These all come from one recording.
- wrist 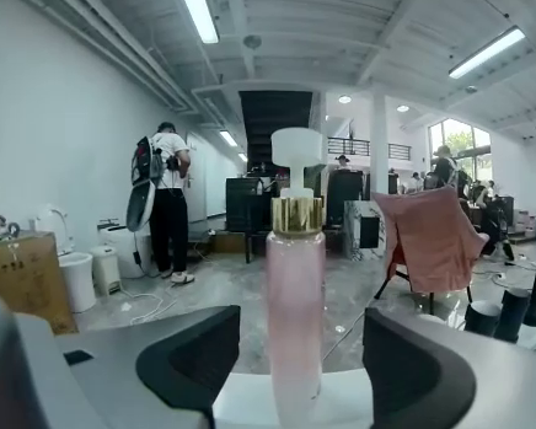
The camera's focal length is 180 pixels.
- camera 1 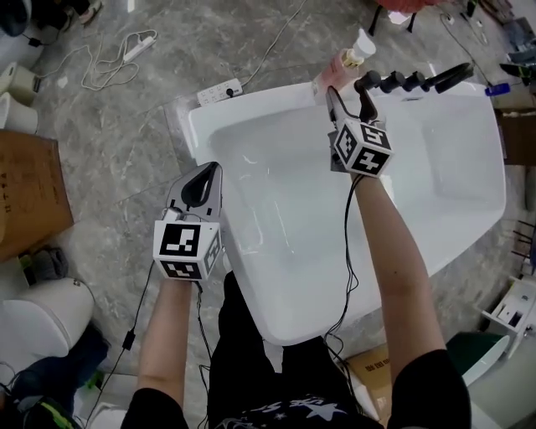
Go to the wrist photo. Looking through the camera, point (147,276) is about 6 ft away.
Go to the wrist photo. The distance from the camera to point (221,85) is 9 ft.
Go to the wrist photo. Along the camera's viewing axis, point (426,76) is 6 ft out.
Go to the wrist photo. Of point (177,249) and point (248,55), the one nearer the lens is point (177,249).
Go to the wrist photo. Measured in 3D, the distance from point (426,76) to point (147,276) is 16 ft.
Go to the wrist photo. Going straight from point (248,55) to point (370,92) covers 7 ft.
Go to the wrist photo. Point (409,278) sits 3 ft from the camera.
